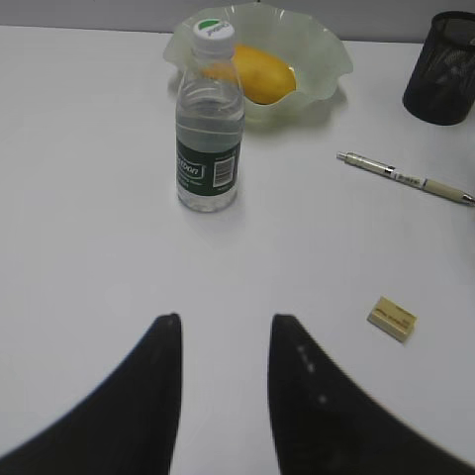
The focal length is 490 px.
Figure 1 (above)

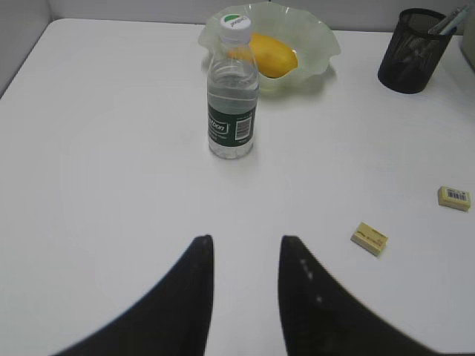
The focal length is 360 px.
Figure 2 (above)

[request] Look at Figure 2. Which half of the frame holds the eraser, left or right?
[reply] Right.
